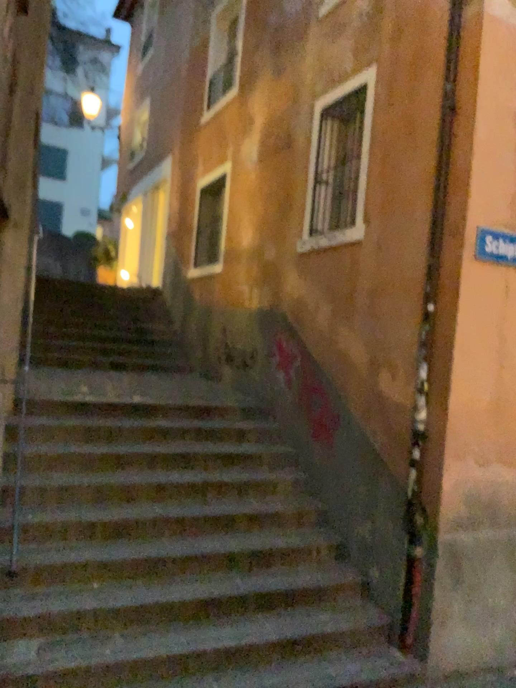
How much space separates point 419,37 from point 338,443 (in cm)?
315

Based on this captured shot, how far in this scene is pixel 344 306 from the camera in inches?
193

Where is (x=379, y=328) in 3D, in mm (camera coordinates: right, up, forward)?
(934, 66, 4438)

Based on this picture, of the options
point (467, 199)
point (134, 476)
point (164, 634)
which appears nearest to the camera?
point (164, 634)

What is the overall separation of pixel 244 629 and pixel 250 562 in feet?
2.08

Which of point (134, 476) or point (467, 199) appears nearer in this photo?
point (467, 199)

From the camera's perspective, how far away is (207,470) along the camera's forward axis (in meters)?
4.81

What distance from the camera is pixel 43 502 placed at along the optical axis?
13.6ft

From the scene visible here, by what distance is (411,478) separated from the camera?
13.2ft

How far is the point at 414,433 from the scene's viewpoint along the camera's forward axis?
3992 millimetres

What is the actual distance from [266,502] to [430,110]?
3228mm

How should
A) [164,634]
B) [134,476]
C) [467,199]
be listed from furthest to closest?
[134,476]
[467,199]
[164,634]

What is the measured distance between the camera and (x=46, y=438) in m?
4.47

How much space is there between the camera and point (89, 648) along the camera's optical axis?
3.24 m

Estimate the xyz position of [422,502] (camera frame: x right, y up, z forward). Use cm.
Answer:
(108, -109, 381)

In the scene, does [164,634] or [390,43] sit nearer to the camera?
[164,634]

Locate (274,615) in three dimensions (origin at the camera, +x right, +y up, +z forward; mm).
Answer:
(111, -1810, 3762)

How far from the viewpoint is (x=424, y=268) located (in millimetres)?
3992

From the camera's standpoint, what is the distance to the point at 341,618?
3.87 metres

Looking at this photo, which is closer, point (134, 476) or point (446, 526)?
point (446, 526)

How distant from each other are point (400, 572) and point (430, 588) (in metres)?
0.22

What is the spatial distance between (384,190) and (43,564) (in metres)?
3.56

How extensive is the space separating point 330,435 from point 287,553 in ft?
3.44
